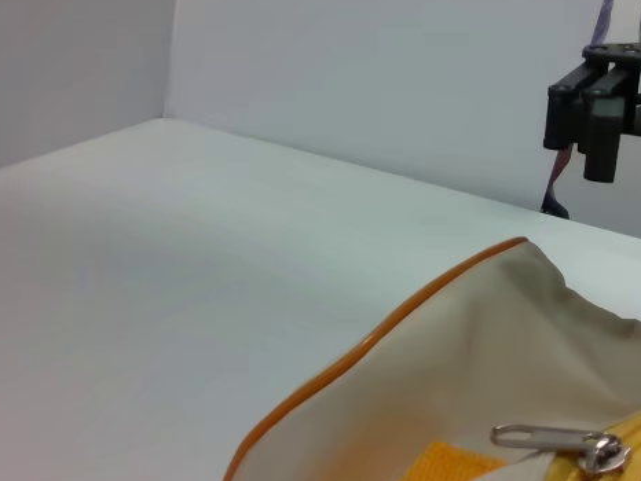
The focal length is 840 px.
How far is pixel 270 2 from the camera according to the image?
33.05 inches

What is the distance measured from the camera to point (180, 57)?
88.0 centimetres

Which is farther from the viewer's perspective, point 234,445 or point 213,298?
point 213,298

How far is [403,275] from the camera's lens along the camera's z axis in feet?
1.935

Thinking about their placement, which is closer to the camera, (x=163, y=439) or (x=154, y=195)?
(x=163, y=439)

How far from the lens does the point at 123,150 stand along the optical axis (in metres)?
0.754

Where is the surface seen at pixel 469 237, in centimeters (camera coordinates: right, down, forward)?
(12.5, -0.3, 70.1)

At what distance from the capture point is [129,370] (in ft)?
1.337

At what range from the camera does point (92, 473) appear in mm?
331

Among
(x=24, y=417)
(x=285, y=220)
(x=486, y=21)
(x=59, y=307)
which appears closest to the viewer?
(x=24, y=417)

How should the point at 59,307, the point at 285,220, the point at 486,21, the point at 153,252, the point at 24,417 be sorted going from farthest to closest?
1. the point at 486,21
2. the point at 285,220
3. the point at 153,252
4. the point at 59,307
5. the point at 24,417

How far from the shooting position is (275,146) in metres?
0.867

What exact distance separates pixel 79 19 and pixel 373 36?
28.0 centimetres

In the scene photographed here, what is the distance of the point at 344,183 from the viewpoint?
2.576 feet

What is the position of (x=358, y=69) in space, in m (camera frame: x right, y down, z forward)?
(0.038, -0.170, 0.834)

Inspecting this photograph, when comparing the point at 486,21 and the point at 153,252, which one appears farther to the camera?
the point at 486,21

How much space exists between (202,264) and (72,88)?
0.843 ft

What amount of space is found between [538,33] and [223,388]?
20.48 inches

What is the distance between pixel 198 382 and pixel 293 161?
445 mm

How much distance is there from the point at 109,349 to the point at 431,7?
0.512 metres

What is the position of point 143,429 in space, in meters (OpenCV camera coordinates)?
(-0.076, 0.082, 0.363)

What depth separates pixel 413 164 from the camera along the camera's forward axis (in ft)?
2.777

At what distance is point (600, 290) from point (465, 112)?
256 millimetres
